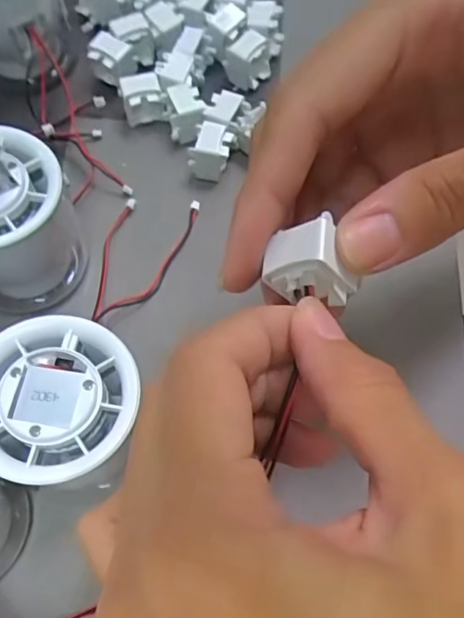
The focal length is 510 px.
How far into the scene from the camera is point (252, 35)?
0.971ft

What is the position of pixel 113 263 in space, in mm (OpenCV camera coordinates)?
(-57, -20, 254)

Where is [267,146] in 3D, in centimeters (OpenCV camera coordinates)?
(0.9, -3.8, 13.4)

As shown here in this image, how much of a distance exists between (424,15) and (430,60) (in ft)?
0.036

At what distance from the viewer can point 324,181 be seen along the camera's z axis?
17.5 cm

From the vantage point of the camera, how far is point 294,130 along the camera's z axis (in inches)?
5.25

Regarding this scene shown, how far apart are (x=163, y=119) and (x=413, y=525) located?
25.5 centimetres

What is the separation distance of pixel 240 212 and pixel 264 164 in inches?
0.50

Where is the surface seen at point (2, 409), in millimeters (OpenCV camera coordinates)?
(-73, 33, 160)

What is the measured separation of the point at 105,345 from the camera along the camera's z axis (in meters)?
0.175

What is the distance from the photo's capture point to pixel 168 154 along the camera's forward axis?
0.941 feet

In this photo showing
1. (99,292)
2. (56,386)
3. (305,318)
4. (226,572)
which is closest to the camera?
(226,572)

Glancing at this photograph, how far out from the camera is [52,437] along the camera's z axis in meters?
0.157

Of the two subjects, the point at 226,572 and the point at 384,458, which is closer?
the point at 226,572

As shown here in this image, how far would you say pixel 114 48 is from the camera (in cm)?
29.0

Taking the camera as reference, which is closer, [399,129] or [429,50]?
[429,50]

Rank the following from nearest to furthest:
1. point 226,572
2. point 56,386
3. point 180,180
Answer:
1. point 226,572
2. point 56,386
3. point 180,180

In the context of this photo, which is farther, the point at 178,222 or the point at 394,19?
the point at 178,222

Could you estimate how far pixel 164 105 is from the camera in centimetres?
28.6

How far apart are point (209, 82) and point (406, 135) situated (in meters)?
0.168

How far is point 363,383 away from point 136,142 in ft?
0.731

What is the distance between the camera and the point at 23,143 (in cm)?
22.0
